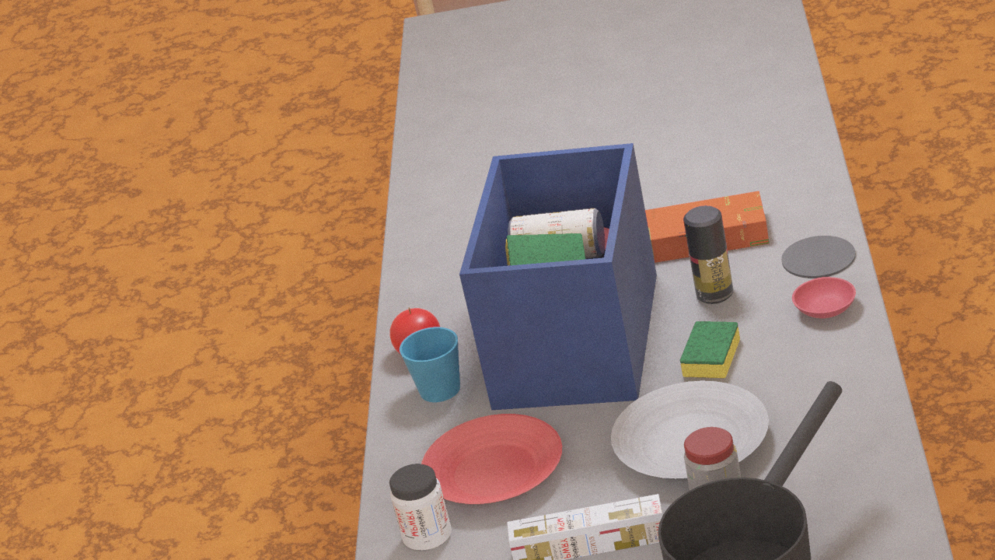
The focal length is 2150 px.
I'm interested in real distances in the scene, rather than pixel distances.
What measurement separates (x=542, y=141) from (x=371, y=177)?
151.3cm

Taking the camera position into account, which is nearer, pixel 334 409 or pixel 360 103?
pixel 334 409

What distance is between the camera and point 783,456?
2522 millimetres

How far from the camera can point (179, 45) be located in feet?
18.938

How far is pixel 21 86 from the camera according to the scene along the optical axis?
18.841ft

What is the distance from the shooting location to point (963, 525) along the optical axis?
3568 millimetres

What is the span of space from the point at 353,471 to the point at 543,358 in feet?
4.132

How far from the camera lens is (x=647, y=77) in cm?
360.2

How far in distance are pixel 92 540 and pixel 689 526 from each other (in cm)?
176.8

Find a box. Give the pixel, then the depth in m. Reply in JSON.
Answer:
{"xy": [587, 530], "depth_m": 2.576}

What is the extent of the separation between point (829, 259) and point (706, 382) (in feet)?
1.114

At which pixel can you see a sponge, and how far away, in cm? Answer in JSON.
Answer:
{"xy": [710, 349], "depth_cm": 285.9}

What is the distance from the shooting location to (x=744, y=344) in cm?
290.3

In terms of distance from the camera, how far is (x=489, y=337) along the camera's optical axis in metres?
2.820

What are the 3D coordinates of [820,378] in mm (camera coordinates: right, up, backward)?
(422, -128, -2807)

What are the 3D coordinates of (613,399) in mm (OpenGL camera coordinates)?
(154, -158, -2847)

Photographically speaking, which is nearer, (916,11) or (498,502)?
(498,502)

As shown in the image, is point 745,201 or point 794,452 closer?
point 794,452

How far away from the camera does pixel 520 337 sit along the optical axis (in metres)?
2.813
